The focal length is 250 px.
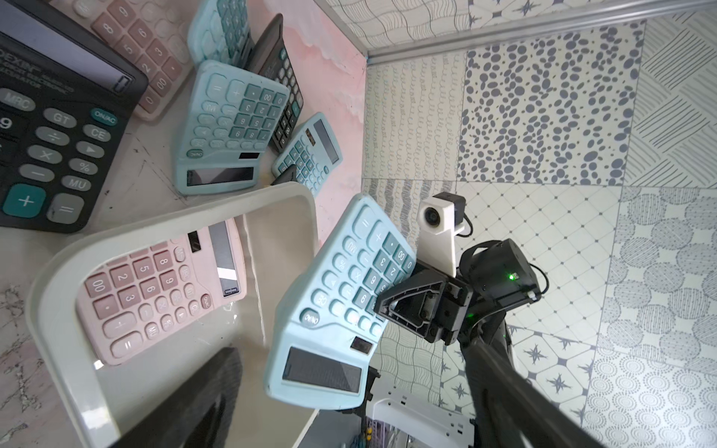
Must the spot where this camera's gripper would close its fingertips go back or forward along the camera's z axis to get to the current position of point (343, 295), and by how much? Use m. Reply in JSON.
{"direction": "forward", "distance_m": 0.104}

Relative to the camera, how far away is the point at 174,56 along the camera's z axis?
0.265 meters

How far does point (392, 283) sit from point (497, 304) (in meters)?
0.173

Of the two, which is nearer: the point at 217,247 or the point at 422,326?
the point at 422,326

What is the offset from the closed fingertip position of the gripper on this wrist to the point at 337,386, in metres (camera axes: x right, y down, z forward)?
(-0.013, 0.078, 0.110)

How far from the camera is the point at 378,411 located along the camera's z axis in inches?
19.15

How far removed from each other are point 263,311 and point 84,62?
305 mm

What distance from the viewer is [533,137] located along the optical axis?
24.29 inches

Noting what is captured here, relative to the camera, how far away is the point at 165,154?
28.0 centimetres

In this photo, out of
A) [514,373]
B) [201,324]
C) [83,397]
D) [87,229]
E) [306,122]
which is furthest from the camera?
[306,122]

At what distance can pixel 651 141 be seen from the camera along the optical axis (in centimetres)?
52.7

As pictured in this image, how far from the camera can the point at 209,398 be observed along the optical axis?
78 mm

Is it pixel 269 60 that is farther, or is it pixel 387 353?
pixel 387 353

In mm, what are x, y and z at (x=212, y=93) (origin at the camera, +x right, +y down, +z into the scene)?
(-139, -115, 248)

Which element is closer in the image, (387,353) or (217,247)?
(217,247)

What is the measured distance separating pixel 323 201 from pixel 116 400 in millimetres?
420

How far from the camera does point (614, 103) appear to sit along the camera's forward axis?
547 mm

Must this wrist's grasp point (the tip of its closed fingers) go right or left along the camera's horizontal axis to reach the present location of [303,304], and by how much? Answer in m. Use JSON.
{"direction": "left", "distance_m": 0.036}

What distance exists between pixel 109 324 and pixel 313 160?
0.355 m

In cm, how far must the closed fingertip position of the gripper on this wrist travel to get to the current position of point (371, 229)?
12.0

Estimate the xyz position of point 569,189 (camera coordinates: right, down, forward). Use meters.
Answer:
(0.510, -0.065, 0.593)

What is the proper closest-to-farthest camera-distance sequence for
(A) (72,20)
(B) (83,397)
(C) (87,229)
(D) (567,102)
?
(B) (83,397)
(A) (72,20)
(C) (87,229)
(D) (567,102)

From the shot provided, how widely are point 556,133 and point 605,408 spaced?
63.4 centimetres

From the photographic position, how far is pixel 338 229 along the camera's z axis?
19.5cm

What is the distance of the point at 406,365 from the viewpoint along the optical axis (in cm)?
83.5

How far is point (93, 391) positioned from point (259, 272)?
0.222m

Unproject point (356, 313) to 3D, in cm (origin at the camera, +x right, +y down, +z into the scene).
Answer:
(0.2, 7.5, 21.3)
